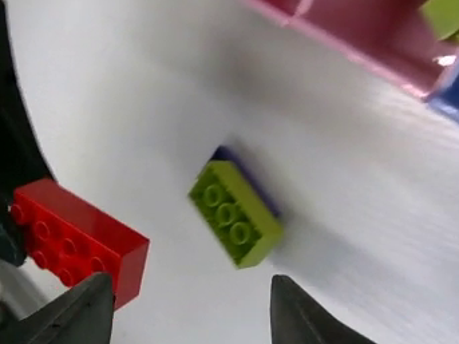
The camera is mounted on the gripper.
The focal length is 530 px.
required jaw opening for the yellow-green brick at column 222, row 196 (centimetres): 4
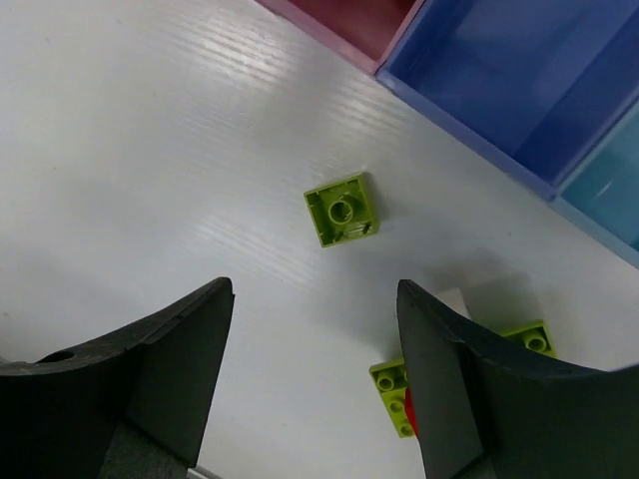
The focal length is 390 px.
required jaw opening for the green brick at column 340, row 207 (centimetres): 3
